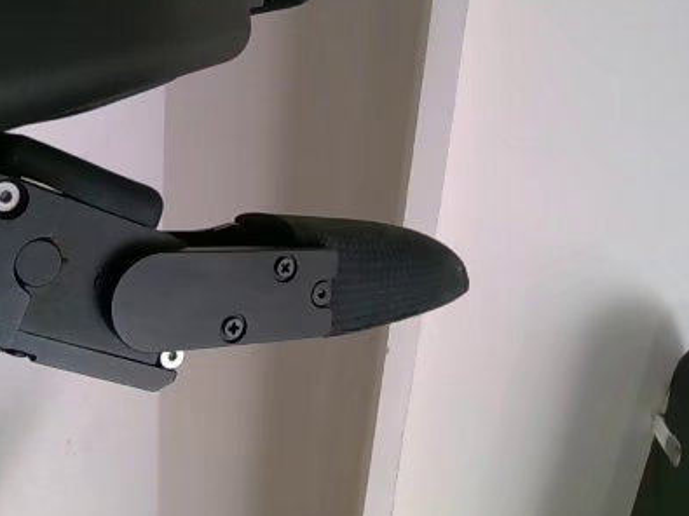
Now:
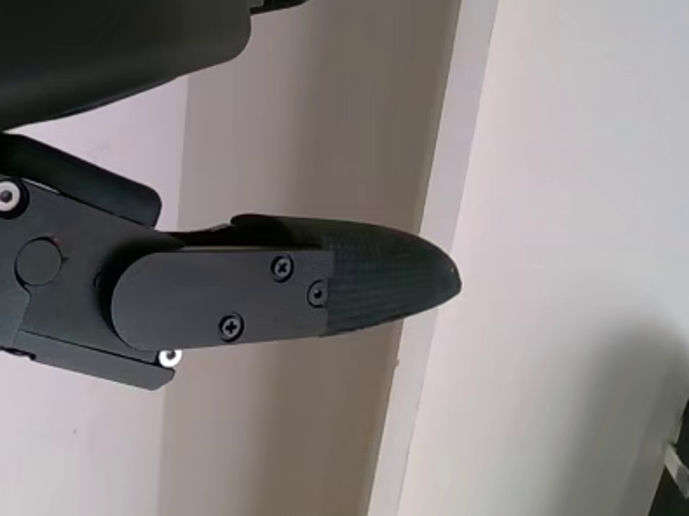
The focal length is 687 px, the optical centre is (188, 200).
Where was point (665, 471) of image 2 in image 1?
[654, 441]
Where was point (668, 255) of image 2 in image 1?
[650, 230]
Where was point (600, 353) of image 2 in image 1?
[587, 329]
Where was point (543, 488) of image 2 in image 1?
[536, 464]
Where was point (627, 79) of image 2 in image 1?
[602, 59]
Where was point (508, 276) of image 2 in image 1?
[493, 260]
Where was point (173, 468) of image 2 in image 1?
[172, 464]
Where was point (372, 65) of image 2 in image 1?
[347, 59]
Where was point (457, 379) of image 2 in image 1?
[448, 362]
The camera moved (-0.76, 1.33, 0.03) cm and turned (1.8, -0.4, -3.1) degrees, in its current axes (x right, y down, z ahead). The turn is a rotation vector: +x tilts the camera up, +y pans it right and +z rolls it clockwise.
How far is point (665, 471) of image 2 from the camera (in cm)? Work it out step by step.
In image 1: (654, 441)
Lens distortion: small
Corrected for the turn = (654, 441) rotated by (-1.8, 0.4, 3.1) degrees = (652, 492)
Shift in y = 492 - 471 = 21 px
Pixels from centre = 492 - 200 = 292 px
Depth = (focal length * move down - pixels from centre * move ahead) / shift = (687 * 1.33 - 292 * 0.03) / 21 = (913.71 - 8.76) / 21 = 904.95 / 21 = 43.1 cm
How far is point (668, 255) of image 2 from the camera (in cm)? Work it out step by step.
In image 1: (650, 230)
Lens distortion: small
Corrected for the turn = (650, 230) rotated by (-1.8, 0.4, 3.1) degrees = (655, 277)
Shift in y = 277 - 255 = 22 px
Pixels from centre = 277 - 200 = 77 px
Depth = (focal length * move down - pixels from centre * move ahead) / shift = (687 * 1.33 - 77 * 0.03) / 22 = (913.71 - 2.31) / 22 = 911.4 / 22 = 41.4 cm
